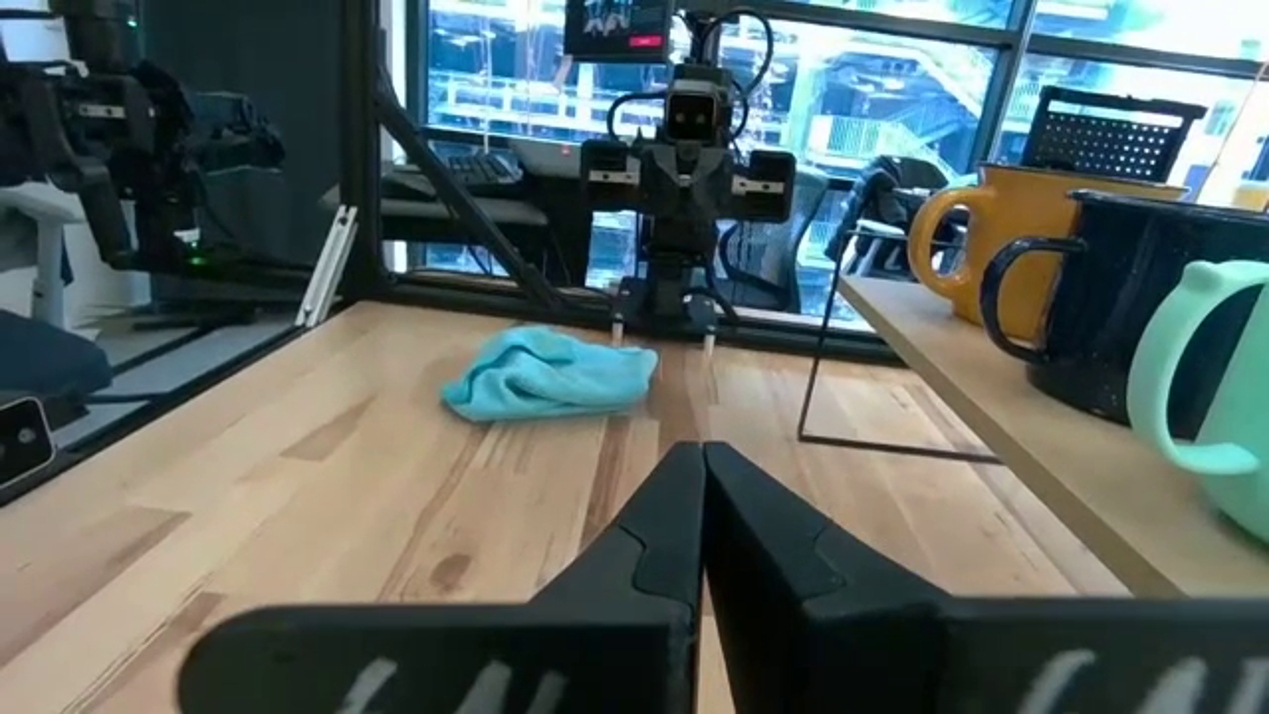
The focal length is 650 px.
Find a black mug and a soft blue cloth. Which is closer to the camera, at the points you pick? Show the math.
Black mug: pixel (1131, 248), depth: about 25.5 cm
Soft blue cloth: pixel (540, 375), depth: about 52.6 cm
Compare the depths: 25.5 < 52.6
Closer to the camera: black mug
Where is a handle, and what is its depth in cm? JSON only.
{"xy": [1214, 280], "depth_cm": 16.6}
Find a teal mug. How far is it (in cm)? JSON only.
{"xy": [1226, 455], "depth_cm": 18.5}
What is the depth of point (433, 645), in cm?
3.5
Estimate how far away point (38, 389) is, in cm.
112.5
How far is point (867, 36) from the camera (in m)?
3.38
